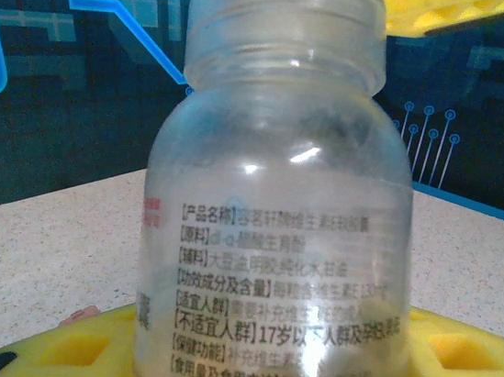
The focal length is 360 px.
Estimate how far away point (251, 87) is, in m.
0.05
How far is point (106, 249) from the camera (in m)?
0.40
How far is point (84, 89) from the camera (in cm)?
50.6
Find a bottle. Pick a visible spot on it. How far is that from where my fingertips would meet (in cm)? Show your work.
Where the fingertips would meet: at (265, 318), depth ≈ 9.3 cm
Bottle: at (272, 302), depth ≈ 4.6 cm
Ahead = object depth − fingertip depth = 4.6 − 9.3 = -4.7 cm
Right of the fingertips ≈ 0.0 cm
Down from the fingertips ≈ -2.0 cm
Total distance = √(ahead² + right² + down²) = √((-4.7)² + 0.0² + (-2.0)²) = 5.1 cm
